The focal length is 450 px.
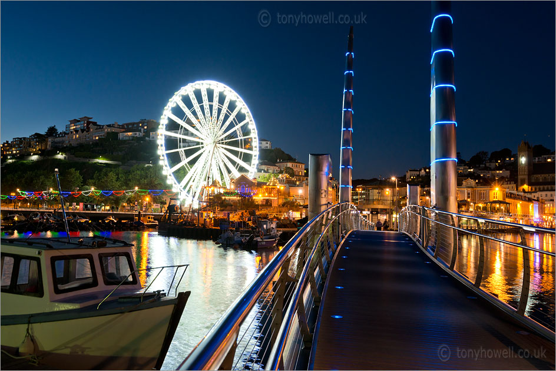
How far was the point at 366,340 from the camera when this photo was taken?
14.3ft

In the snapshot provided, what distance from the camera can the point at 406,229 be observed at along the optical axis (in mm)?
22547

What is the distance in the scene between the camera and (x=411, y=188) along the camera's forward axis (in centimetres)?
2403

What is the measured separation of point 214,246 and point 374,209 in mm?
40350

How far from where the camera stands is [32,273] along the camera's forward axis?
8289 mm

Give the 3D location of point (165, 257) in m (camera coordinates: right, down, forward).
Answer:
(-9.82, 6.28, 38.75)

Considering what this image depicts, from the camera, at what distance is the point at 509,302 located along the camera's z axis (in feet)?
69.2

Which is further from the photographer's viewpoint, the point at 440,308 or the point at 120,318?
the point at 120,318

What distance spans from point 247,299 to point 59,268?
786 cm

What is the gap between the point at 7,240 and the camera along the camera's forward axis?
29.7 ft

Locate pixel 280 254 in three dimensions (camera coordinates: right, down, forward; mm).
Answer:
(16, 524, 3373)

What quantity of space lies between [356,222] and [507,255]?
82.7 feet

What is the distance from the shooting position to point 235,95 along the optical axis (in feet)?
136

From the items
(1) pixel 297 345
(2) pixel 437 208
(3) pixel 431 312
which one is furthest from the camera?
(2) pixel 437 208

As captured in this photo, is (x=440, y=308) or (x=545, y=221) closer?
(x=440, y=308)

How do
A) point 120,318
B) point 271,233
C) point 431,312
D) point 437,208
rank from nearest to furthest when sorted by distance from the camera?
point 431,312
point 120,318
point 437,208
point 271,233

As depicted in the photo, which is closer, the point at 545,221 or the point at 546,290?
the point at 546,290

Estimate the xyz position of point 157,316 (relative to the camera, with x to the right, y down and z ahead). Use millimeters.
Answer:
(-2153, 2342, 7957)

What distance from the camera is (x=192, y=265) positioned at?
34.5 metres

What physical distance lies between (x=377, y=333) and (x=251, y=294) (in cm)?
279

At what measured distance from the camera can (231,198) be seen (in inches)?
2921

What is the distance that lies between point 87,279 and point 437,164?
9.10 m

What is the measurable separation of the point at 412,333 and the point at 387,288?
2182 mm
